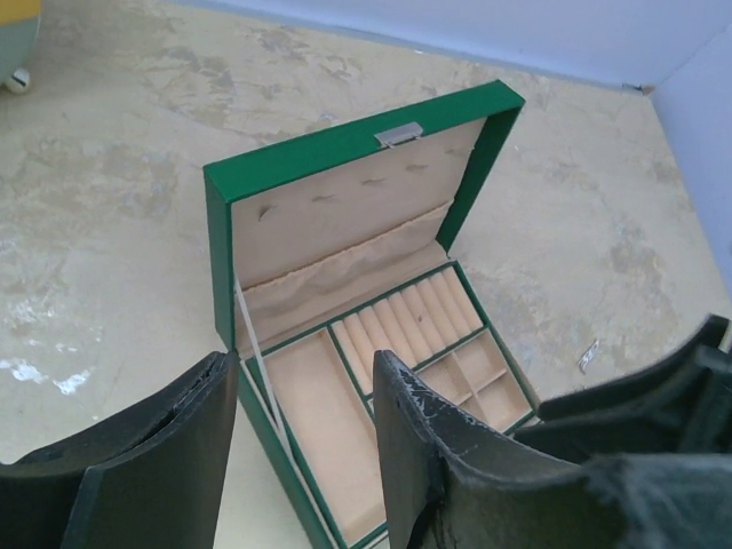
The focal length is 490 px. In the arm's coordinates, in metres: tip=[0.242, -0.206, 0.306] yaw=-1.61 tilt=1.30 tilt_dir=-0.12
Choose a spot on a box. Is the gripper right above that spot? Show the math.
Box: pixel (341, 205)
Where the gripper would land: (218, 460)
Offset right in the image ≈ 0.055 m
Offset up in the image ≈ 0.153 m
Image right, in the arm's axes = (cos(yaw), sin(yaw)) = (cos(-1.61), sin(-1.61)) = (-0.039, -0.999)
Image up, in the arm's axes = (-sin(yaw), cos(yaw)) = (0.999, -0.039)
Move = offset right · image right + offset up · image up = 0.055 · (-0.039, -0.999) + 0.153 · (0.999, -0.039) = (0.151, -0.061) m
New position = tip + move = (0.242, -0.206) + (0.151, -0.061) = (0.393, -0.267) m
Length of the move = √(0.151² + (-0.061)²) = 0.163 m
Lined up (within 0.02 m)? 0.163 ≥ 0.02, so no
